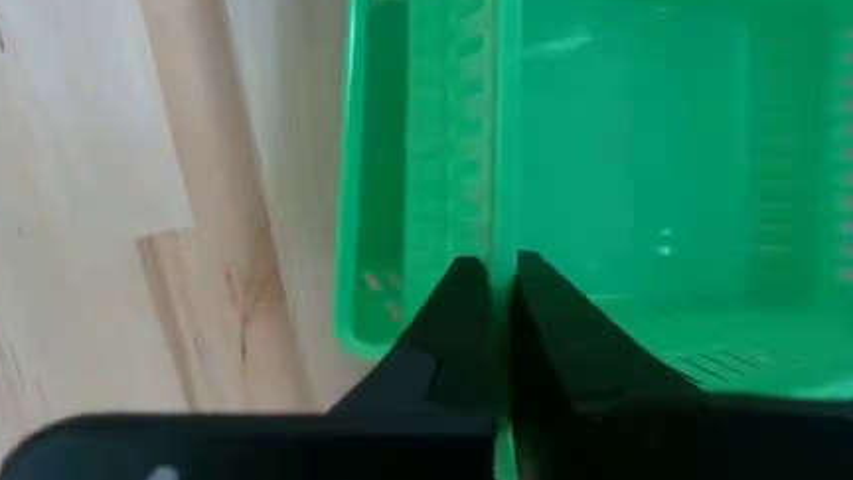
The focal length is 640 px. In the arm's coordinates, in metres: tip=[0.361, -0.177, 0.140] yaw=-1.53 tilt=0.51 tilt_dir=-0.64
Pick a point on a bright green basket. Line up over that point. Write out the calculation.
Bright green basket: at (709, 113)
Where the gripper would land: (369, 250)
Gap right in the picture ≈ 0.131 m
Gap up in the picture ≈ 0.045 m
Picture right, in the arm's axes = (cos(yaw), sin(yaw)) = (cos(-1.53), sin(-1.53)) = (0.041, -0.999)
Picture up, in the arm's axes = (-sin(yaw), cos(yaw)) = (0.999, 0.041)
Move = gap right · picture right + gap up · picture up = 0.131 · (0.041, -0.999) + 0.045 · (0.999, 0.041) = (0.050, -0.129) m
New position = tip + move = (0.361, -0.177) + (0.050, -0.129) = (0.411, -0.306) m
Distance to move = √(0.050² + (-0.129)²) = 0.138 m
Lined up before the move (within 0.02 m)? 0.138 ≥ 0.02, so no
